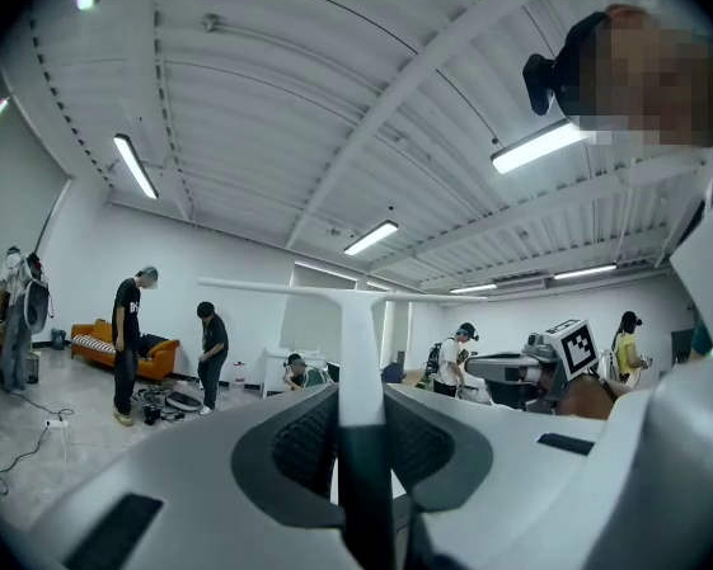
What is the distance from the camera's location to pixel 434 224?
2.57 meters

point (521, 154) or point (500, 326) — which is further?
point (500, 326)

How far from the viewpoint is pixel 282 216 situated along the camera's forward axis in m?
2.88

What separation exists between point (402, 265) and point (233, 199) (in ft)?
11.55

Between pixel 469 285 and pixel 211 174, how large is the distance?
5304 millimetres

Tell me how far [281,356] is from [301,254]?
207.4 centimetres

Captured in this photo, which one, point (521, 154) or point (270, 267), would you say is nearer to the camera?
point (521, 154)

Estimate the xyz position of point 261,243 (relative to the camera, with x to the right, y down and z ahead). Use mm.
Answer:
(-1864, -824, 3513)

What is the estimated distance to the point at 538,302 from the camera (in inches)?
131.41

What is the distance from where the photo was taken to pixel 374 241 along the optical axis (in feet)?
8.59

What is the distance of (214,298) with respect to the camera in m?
2.92

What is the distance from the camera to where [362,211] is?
100.48 inches

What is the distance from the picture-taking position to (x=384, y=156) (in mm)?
1621

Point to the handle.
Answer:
[362,370]

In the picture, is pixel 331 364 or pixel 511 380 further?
pixel 331 364

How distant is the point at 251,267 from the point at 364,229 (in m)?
2.20

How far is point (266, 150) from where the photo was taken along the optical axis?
1.64m

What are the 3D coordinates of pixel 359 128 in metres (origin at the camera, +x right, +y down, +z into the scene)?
(0.011, -1.235, 1.274)
